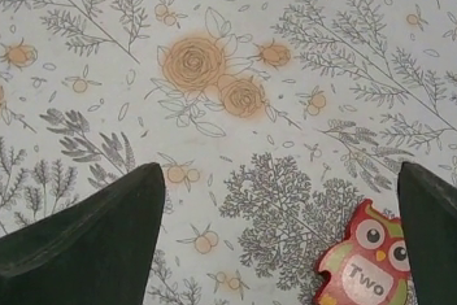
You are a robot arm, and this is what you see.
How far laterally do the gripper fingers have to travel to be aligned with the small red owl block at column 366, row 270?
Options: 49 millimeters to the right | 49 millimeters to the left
49 millimeters to the right

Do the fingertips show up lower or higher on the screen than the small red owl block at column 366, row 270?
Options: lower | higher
higher

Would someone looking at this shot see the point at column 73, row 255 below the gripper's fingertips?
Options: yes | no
yes

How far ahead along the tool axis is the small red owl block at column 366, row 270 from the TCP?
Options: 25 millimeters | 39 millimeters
39 millimeters

